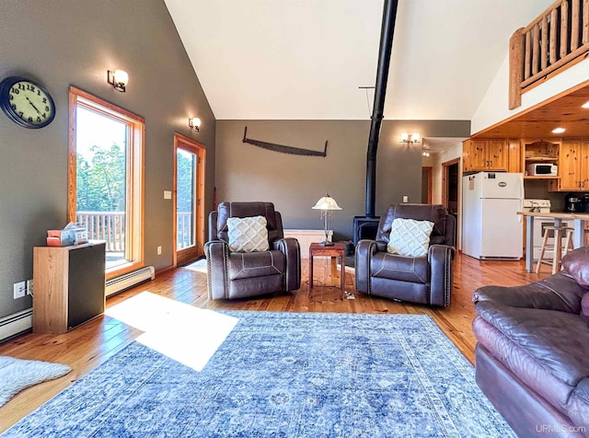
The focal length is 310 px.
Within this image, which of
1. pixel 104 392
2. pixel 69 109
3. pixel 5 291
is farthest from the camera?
pixel 69 109

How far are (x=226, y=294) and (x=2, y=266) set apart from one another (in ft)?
5.67

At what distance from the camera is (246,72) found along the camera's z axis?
5.32m

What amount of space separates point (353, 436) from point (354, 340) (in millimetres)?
965

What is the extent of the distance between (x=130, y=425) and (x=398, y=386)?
1.33 metres

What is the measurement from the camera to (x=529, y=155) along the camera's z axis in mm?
6250

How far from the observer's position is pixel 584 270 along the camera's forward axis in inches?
65.8

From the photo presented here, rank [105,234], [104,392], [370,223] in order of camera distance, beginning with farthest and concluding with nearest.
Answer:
[370,223]
[105,234]
[104,392]

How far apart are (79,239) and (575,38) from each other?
5374 millimetres

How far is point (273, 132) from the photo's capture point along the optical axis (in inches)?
247

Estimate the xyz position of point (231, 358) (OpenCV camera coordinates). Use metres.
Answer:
(-0.40, 0.89, 2.00)

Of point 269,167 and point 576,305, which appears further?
point 269,167

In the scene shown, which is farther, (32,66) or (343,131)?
(343,131)

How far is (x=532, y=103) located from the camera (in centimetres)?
424

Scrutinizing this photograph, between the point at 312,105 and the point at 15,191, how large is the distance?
4.77 meters

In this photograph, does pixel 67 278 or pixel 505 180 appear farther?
pixel 505 180

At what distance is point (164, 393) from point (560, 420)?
170 centimetres

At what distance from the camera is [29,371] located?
70.5 inches

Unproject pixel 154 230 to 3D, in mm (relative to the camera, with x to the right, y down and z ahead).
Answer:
(-1869, 153, 4172)

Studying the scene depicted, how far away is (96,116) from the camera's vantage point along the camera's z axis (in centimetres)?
333

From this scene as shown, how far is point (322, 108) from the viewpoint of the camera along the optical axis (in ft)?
19.6

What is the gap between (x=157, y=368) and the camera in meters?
1.87

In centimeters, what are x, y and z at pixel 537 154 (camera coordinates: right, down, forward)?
(486, -130, 628)
